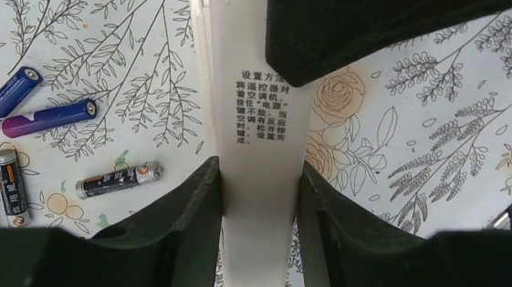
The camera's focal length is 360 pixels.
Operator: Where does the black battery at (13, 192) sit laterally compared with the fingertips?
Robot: Left 12.5 cm
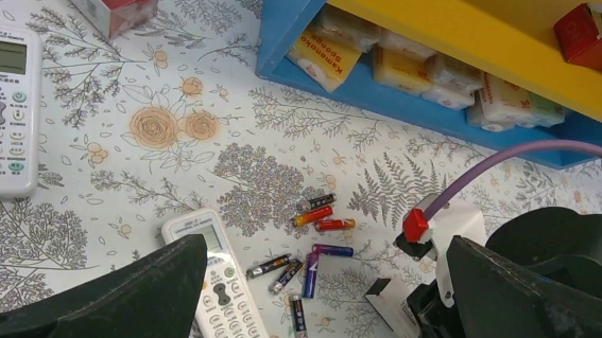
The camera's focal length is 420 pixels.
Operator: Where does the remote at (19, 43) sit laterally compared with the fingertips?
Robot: Left 23.4 cm
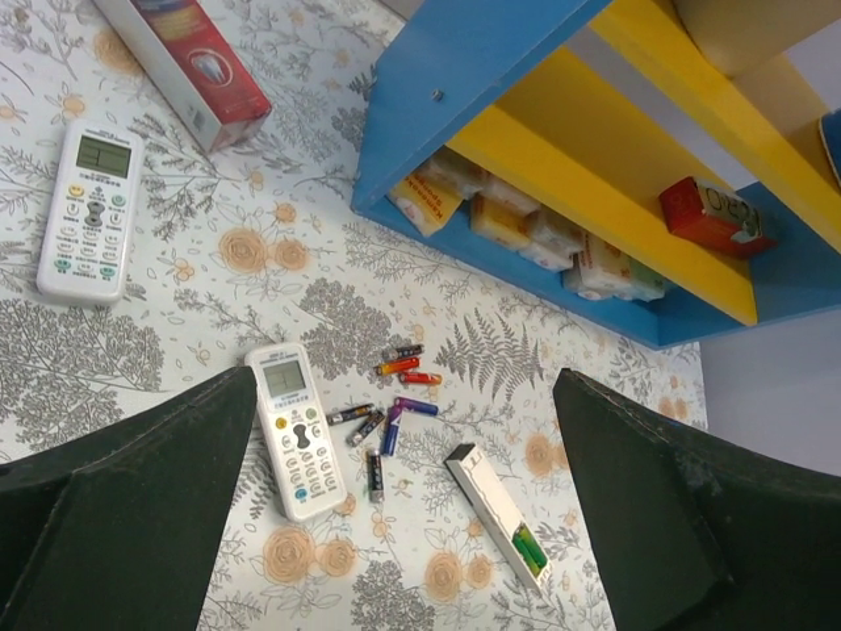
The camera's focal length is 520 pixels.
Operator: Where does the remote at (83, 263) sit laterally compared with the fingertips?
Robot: Left 21.0 cm
